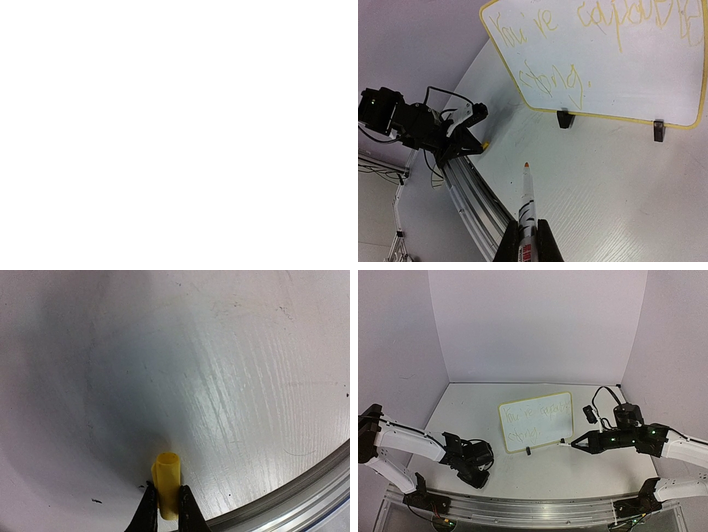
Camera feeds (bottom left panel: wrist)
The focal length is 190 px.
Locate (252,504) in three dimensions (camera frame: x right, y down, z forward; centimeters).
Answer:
(5.9, 7.6, 10.9)

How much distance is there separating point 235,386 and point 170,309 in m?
0.043

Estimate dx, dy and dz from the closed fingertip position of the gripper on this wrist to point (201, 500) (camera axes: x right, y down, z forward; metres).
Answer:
(0.019, 0.012, 0.009)

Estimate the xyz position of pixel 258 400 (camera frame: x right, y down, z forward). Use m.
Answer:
(0.042, 0.001, 0.082)

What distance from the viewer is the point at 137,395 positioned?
77 mm

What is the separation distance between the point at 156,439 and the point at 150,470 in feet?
0.064

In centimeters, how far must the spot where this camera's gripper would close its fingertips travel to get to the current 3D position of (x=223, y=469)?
3.1

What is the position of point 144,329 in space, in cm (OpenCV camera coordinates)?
(-1.0, -2.6, 6.9)

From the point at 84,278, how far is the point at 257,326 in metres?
0.075

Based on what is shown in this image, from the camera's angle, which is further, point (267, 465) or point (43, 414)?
point (267, 465)

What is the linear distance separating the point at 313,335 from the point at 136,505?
0.458 feet

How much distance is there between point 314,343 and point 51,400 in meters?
0.134

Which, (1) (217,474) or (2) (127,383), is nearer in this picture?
(2) (127,383)

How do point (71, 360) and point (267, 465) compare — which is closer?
point (71, 360)

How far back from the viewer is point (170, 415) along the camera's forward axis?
81 mm

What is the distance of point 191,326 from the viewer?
6.9 cm

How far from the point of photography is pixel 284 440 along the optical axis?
3.64 inches

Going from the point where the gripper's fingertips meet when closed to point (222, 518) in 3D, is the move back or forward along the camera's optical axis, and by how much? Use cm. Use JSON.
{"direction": "forward", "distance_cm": 1.8}

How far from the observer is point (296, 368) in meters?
0.079

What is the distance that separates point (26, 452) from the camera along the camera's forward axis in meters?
0.083

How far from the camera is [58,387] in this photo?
0.240 ft

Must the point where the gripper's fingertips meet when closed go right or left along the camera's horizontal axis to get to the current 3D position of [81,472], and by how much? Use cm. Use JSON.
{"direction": "left", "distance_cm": 4.9}

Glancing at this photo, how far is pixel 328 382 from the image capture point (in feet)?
0.272

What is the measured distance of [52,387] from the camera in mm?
73

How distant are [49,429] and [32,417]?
0.011 m
